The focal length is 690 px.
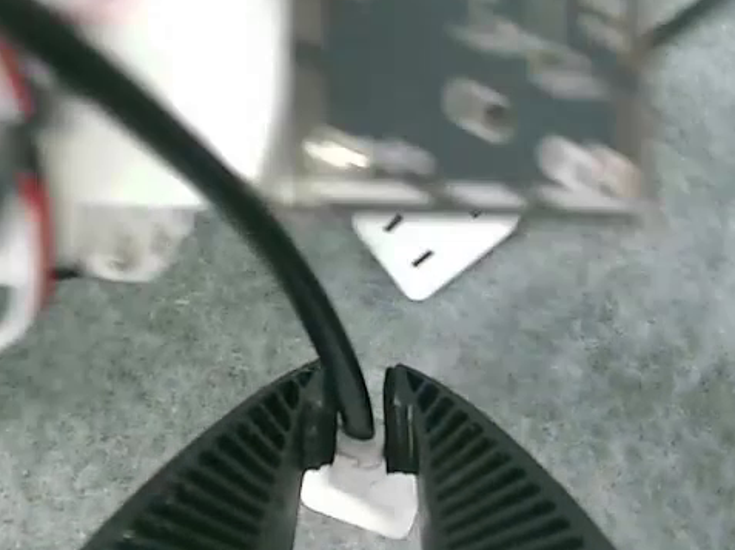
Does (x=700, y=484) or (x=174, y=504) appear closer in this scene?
(x=174, y=504)

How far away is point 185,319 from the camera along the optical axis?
209 mm

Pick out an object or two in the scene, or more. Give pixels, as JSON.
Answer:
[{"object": "plug", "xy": [359, 499]}]

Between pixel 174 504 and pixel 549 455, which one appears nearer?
pixel 174 504

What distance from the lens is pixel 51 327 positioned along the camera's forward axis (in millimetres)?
209

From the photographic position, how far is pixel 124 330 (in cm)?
20.9

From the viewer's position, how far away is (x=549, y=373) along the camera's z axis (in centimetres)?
20.9

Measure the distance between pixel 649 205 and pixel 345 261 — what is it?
0.309 ft

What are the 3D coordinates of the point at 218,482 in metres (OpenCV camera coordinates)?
(-0.020, 0.028, 0.096)

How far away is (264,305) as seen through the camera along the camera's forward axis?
20.9cm

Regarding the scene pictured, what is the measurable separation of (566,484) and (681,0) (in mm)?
152

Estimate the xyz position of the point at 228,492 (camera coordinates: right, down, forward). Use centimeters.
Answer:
(-1.8, 2.9, 9.5)

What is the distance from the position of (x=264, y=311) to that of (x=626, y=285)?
0.361ft

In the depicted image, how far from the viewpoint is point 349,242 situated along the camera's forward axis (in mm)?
209

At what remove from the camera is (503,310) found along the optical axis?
8.21 inches

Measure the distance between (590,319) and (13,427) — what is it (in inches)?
6.83

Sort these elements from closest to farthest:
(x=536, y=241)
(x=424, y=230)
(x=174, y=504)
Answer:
(x=174, y=504) < (x=424, y=230) < (x=536, y=241)

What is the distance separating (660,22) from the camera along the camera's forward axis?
0.208 metres
